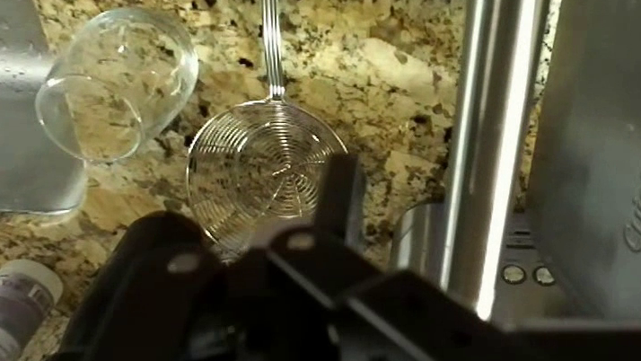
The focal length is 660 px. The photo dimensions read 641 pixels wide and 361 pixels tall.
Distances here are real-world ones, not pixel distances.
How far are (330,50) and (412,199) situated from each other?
6.11 inches

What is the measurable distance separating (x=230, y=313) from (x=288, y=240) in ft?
0.050

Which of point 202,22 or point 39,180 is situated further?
point 39,180

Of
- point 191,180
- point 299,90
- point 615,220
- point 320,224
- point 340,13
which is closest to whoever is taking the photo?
point 320,224

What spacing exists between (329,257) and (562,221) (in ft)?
0.949

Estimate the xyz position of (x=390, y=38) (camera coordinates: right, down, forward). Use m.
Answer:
(0.052, -0.105, 0.477)

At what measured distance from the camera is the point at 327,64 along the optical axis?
1.646 ft

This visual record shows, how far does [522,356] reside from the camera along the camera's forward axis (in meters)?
0.078

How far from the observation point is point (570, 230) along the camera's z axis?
1.176ft

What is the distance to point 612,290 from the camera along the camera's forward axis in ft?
1.070

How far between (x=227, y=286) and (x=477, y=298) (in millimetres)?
108

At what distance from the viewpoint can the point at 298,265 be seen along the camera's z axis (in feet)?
0.367

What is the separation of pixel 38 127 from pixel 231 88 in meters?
0.373

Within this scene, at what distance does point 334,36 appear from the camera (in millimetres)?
486

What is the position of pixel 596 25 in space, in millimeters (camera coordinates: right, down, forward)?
(125, -70, 280)

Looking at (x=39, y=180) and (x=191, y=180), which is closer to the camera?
(x=191, y=180)

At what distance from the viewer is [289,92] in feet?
1.724

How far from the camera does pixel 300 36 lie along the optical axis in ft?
1.613

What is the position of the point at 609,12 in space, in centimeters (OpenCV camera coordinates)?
(12.5, -7.3, 26.8)

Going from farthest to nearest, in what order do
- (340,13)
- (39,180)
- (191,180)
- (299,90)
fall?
1. (39,180)
2. (191,180)
3. (299,90)
4. (340,13)

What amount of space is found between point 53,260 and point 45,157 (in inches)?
4.71

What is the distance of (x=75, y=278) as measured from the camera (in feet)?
2.398

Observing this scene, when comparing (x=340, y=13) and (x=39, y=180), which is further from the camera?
(x=39, y=180)
